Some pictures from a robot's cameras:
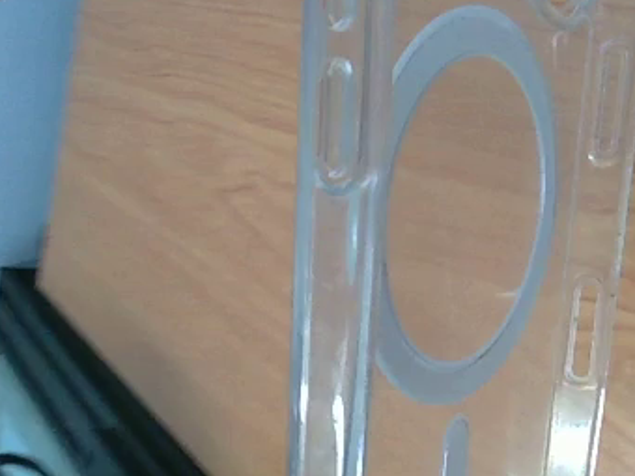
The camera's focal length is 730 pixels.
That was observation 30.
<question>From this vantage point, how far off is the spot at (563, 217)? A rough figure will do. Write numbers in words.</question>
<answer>twenty centimetres</answer>
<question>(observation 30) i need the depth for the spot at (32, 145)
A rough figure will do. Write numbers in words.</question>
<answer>fifty-three centimetres</answer>
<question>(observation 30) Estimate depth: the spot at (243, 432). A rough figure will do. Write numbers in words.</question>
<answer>thirty centimetres</answer>
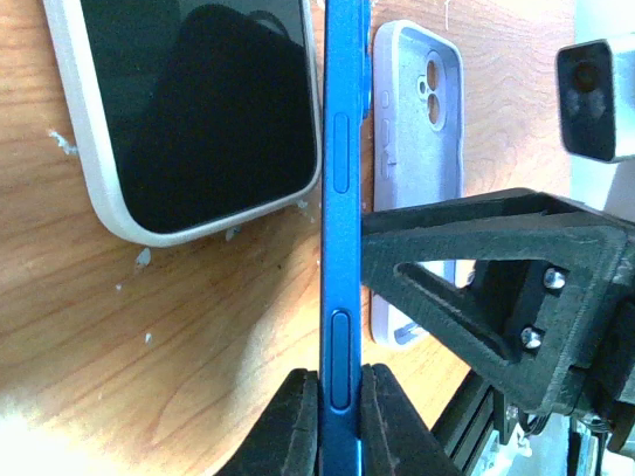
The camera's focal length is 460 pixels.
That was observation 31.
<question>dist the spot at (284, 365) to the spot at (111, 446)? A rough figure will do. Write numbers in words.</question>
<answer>seven centimetres</answer>
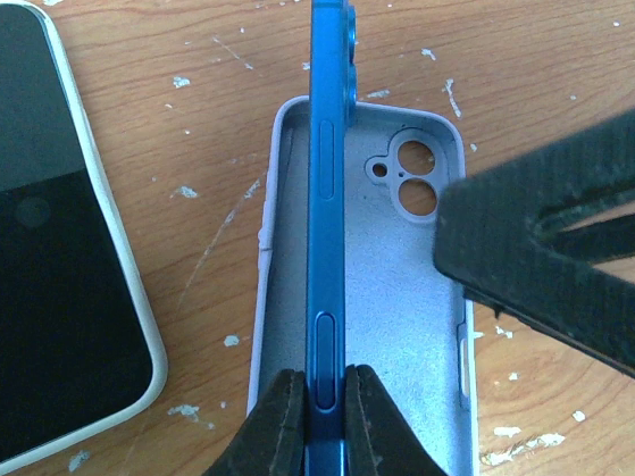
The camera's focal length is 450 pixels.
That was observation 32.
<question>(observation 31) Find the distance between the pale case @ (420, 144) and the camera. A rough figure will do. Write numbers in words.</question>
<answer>twenty-three centimetres</answer>
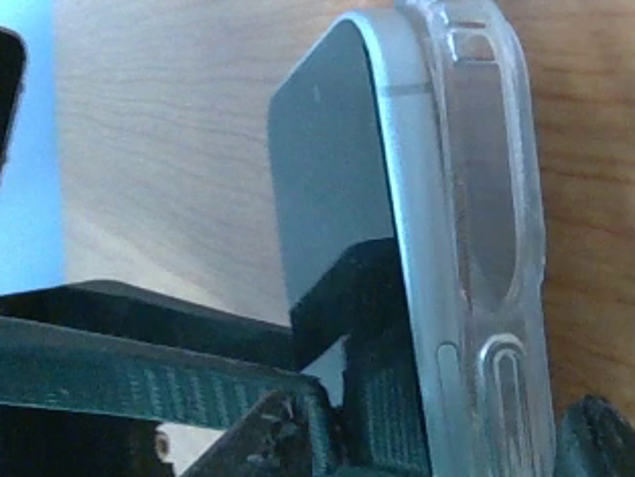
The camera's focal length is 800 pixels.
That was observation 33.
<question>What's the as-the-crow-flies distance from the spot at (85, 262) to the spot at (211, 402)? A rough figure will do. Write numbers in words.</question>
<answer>thirty-five centimetres</answer>
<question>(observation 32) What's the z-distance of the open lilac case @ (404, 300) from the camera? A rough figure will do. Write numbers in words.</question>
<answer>sixteen centimetres</answer>
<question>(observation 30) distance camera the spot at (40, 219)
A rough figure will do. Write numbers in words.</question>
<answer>fifty-five centimetres</answer>
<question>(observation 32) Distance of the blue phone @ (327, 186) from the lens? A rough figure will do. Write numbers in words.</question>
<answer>nine centimetres</answer>
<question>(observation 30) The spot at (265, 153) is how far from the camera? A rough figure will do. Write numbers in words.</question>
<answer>twenty-nine centimetres</answer>
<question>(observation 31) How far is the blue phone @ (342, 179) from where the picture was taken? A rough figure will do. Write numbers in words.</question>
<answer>ten centimetres</answer>
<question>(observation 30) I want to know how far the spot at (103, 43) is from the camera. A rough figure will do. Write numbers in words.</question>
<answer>forty-two centimetres</answer>
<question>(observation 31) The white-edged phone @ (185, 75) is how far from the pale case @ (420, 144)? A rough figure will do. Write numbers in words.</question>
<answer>fifteen centimetres</answer>
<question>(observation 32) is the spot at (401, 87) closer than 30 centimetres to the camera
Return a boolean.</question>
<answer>true</answer>
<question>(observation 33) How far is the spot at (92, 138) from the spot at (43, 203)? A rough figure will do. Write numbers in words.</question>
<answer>nineteen centimetres</answer>
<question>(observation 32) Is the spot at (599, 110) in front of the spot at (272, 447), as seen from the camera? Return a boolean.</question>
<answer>false</answer>
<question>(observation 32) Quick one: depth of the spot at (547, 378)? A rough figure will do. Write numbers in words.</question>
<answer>seventeen centimetres</answer>
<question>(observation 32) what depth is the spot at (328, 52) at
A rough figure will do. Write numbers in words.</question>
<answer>ten centimetres</answer>
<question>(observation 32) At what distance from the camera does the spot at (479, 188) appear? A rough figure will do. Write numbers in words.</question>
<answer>seven centimetres</answer>
